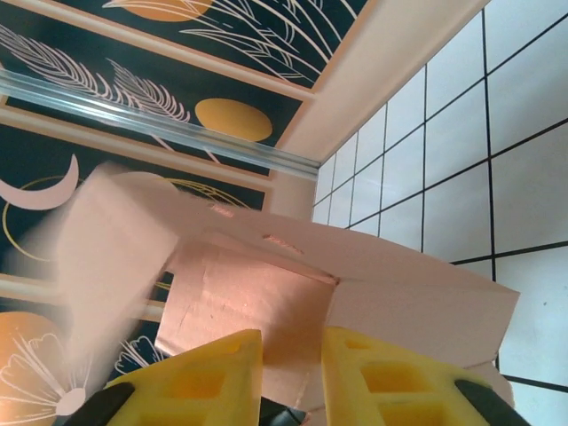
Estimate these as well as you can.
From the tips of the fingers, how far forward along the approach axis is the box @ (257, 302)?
0.012m in the pointing direction.
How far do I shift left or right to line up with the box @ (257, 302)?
Around 0.010m left.
